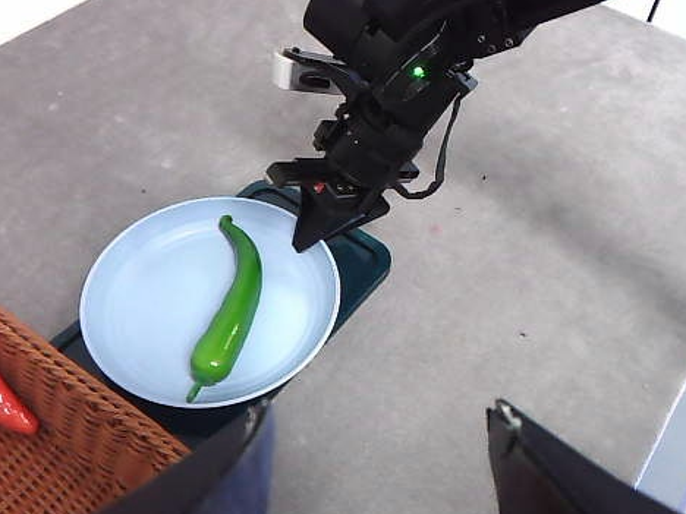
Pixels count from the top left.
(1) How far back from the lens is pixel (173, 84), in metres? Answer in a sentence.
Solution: I'd say 0.741 m.
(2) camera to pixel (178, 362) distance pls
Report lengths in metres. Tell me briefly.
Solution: Roughly 0.518 m.
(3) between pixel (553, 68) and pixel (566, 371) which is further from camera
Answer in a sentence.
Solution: I'd go with pixel (553, 68).
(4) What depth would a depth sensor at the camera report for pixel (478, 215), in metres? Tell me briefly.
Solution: 0.632 m or so.
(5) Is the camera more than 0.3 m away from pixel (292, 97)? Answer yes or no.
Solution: Yes
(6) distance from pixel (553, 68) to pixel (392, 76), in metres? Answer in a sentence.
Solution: I'd say 0.429 m.
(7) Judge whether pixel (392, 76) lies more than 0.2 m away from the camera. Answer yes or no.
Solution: Yes
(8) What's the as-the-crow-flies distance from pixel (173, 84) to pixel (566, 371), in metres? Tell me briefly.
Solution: Somewhere around 0.505 m.
